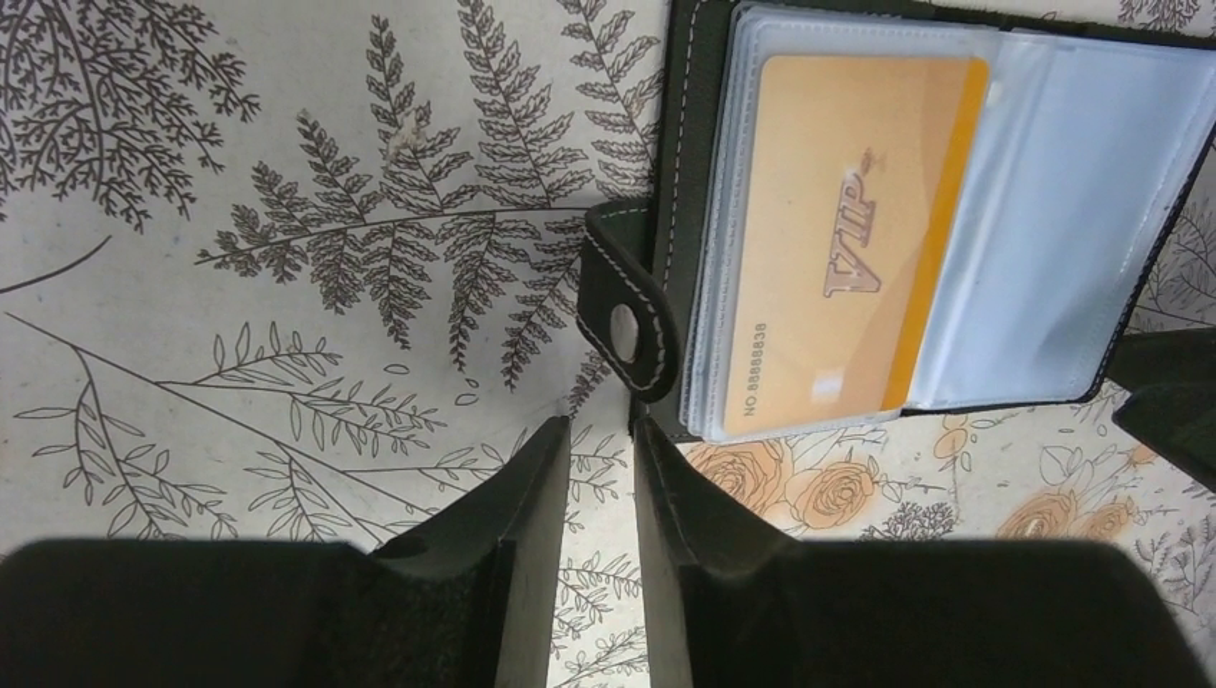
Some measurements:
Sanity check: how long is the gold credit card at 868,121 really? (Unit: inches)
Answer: 3.4 in
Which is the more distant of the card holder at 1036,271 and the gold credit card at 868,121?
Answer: The card holder
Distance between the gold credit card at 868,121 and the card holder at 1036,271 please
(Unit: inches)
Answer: 2.9 in
